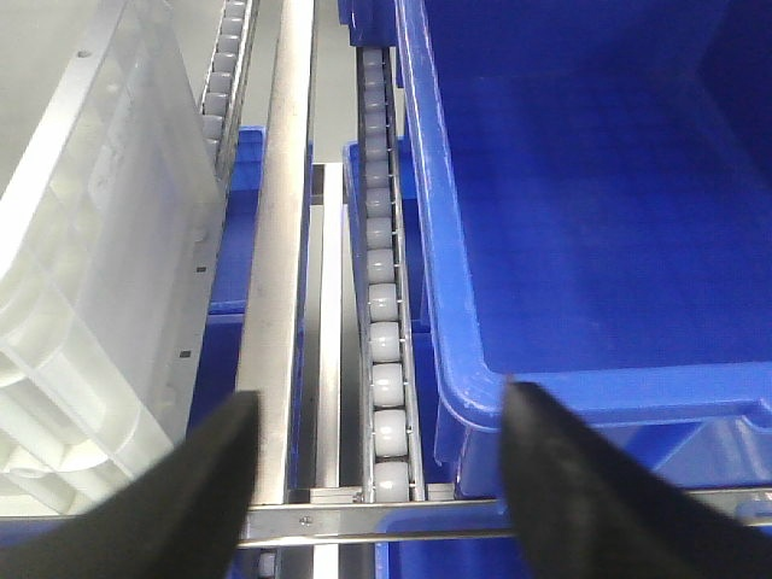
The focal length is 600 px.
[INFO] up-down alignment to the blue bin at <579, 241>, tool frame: down by 8.3 centimeters
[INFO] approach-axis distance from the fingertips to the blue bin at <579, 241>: 35.9 centimeters
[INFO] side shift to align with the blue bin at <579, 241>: right by 16.2 centimeters
